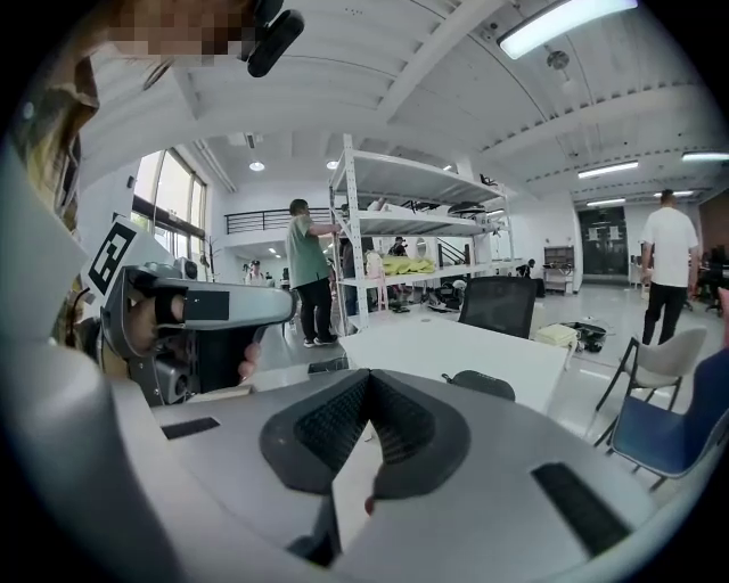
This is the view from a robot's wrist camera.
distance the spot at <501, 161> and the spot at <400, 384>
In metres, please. 4.115 m
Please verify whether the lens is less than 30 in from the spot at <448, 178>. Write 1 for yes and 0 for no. 0
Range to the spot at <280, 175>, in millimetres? 5031 mm
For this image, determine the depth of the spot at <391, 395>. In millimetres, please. 86 mm
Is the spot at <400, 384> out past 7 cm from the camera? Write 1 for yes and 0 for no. 1
